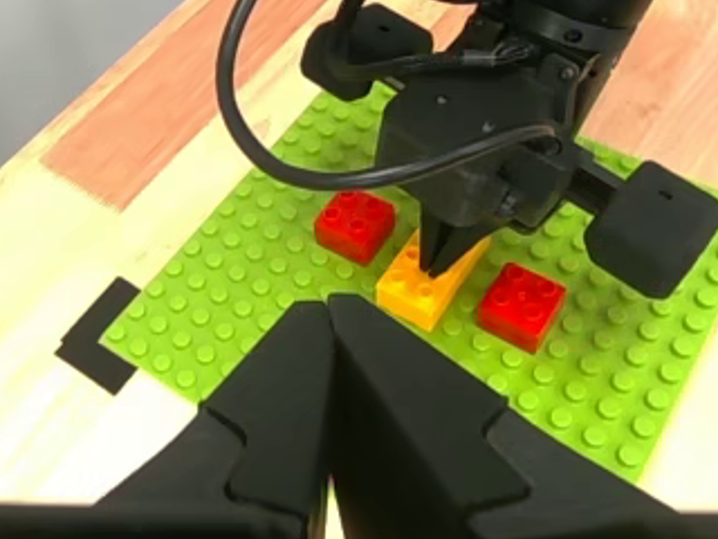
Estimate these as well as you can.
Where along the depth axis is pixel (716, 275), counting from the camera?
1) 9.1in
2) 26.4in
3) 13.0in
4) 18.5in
4
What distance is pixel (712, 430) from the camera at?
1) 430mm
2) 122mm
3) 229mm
1
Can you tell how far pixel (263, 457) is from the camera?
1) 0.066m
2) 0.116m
1
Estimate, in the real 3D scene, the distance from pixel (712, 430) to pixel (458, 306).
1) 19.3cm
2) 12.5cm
2
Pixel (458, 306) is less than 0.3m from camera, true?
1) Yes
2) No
2
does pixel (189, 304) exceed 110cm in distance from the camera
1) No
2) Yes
1
